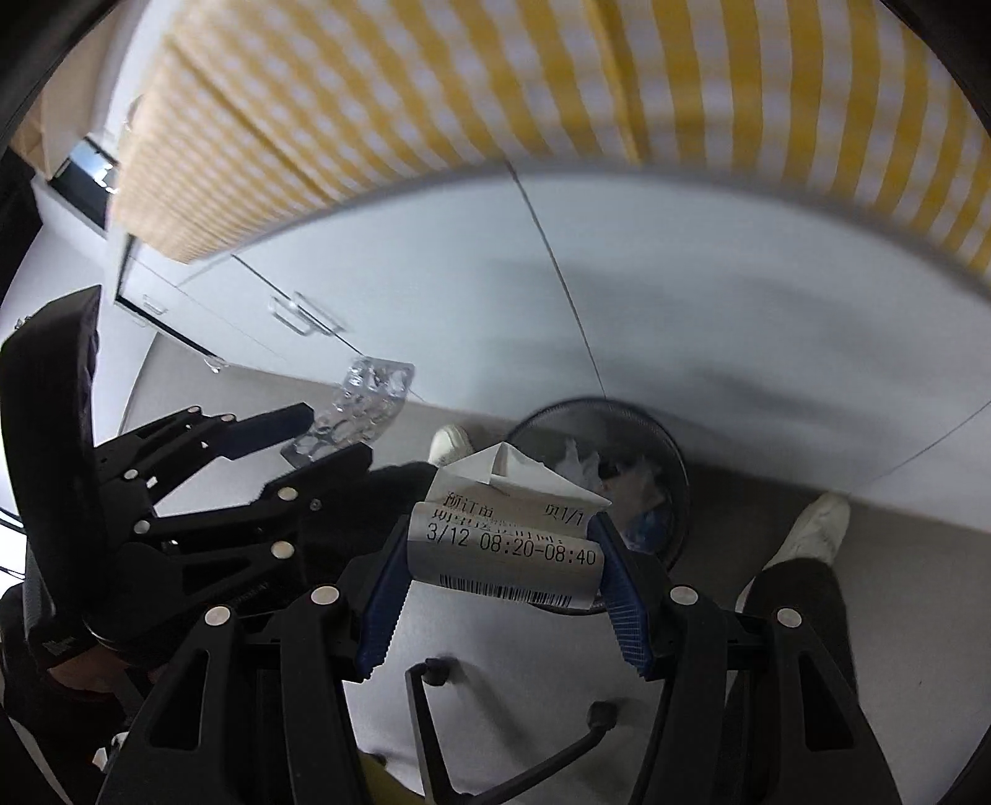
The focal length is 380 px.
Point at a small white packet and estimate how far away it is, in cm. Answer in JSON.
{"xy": [500, 526], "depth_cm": 10.1}
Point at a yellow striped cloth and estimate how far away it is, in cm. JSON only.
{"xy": [294, 149], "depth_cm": 14.3}
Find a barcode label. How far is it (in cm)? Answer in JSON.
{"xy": [466, 585], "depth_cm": 9.9}
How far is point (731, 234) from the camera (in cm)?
15.1
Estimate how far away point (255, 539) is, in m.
0.102
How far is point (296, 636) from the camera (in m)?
0.059
